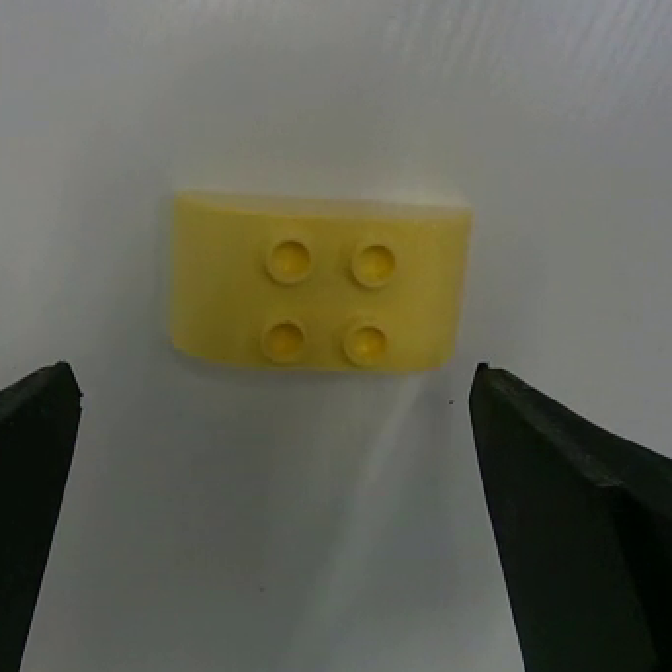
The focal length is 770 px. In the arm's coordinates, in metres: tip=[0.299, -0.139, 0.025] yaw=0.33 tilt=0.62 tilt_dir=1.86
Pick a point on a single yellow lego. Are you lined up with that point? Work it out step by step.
Single yellow lego: at (319, 284)
Going straight down, the gripper lands at: (271, 381)
Offset right in the image ~ 0.010 m
Offset up in the image ~ 0.020 m
Image right, in the arm's axes = (cos(yaw), sin(yaw)) = (cos(0.33), sin(0.33)) = (0.946, 0.324)
Image up, in the arm's axes = (-sin(yaw), cos(yaw)) = (-0.324, 0.946)
Move = offset right * image right + offset up * image up = 0.010 * (0.946, 0.324) + 0.020 * (-0.324, 0.946) = (0.003, 0.022) m
New position = tip + move = (0.299, -0.139) + (0.003, 0.022) = (0.302, -0.117) m
Length of the move = sqrt(0.003**2 + 0.022**2) = 0.022 m
Lined up (within 0.02 m)? 0.022 >= 0.02, so no
